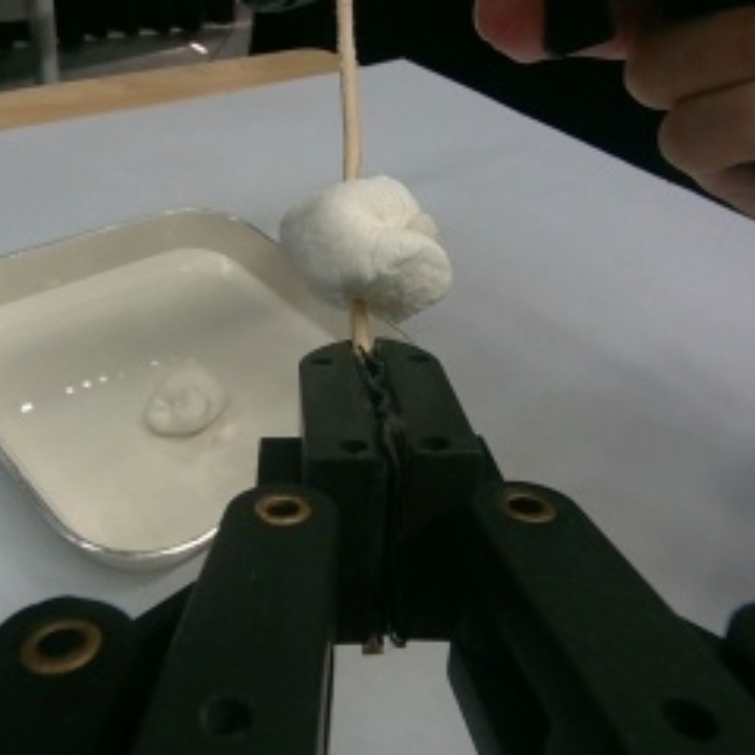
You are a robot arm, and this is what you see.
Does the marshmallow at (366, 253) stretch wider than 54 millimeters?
No.

